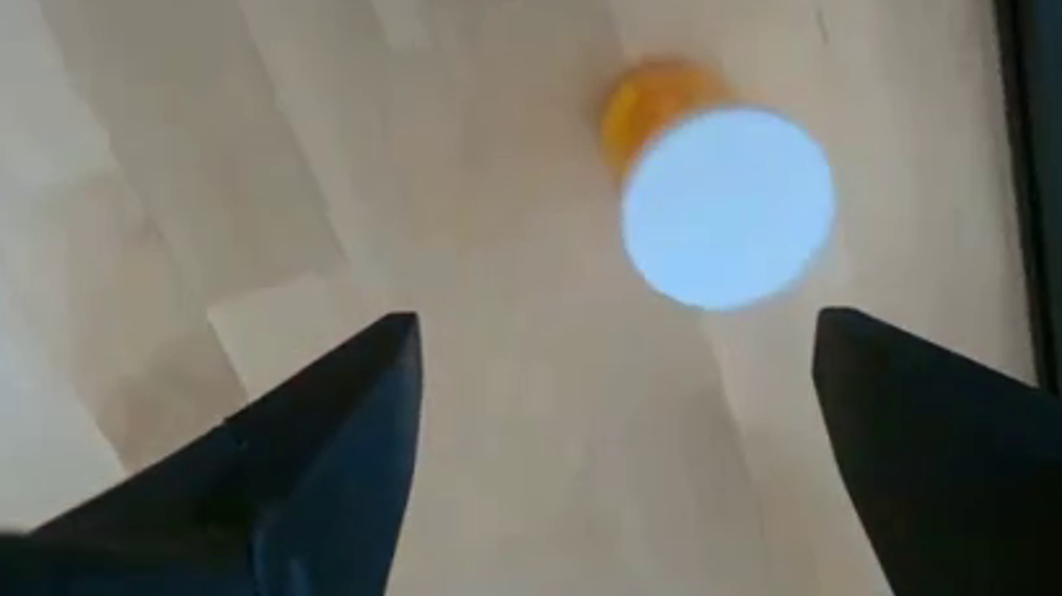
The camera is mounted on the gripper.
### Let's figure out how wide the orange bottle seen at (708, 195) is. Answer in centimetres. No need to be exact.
4

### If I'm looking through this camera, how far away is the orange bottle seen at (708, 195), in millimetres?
172

